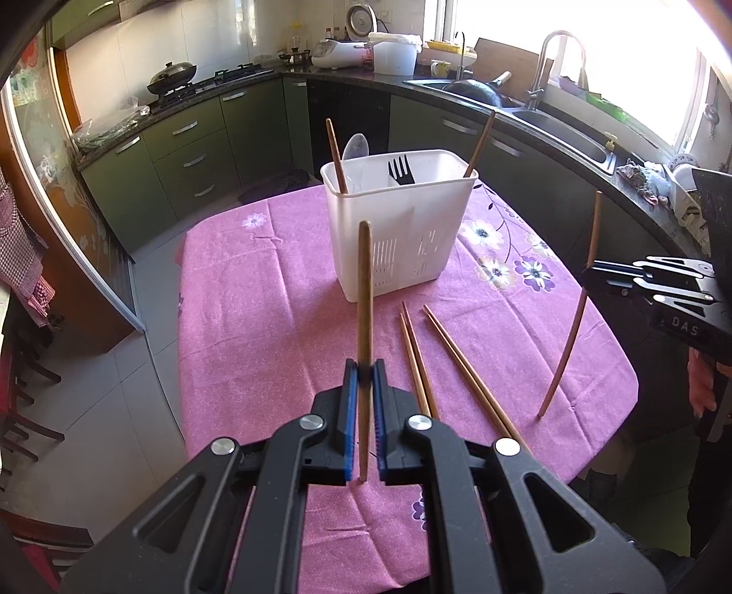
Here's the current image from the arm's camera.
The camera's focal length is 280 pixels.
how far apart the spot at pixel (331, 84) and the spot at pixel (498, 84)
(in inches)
About 29.3 in

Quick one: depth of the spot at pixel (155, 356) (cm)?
About 102.6 cm

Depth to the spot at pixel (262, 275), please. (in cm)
About 36.6 cm

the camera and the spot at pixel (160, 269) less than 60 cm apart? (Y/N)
N

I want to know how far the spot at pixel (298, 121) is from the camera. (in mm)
About 1405 mm

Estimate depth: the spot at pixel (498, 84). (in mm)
About 789 mm

